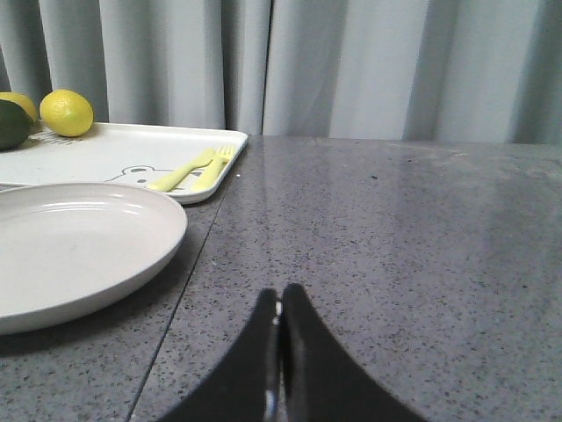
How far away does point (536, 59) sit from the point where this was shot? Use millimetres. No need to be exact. 667
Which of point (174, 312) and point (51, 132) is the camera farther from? point (51, 132)
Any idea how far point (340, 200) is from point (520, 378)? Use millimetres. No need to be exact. 251
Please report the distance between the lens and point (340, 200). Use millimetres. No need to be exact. 453
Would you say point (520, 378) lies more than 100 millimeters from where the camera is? yes
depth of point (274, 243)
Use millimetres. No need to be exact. 356
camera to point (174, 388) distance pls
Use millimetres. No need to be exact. 214
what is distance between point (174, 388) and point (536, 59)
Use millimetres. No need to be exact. 707
